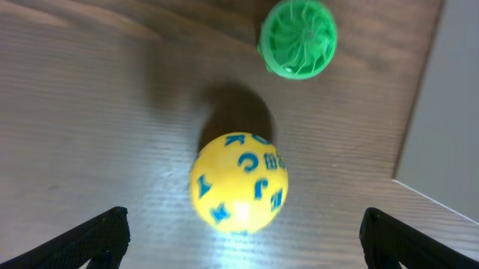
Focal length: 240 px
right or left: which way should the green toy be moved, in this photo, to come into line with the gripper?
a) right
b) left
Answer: b
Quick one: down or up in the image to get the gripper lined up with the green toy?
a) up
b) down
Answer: a
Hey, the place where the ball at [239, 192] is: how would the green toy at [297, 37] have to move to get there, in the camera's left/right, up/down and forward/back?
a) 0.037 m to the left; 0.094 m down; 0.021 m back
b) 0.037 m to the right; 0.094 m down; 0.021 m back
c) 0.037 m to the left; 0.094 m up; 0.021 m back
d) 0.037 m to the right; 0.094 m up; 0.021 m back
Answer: a
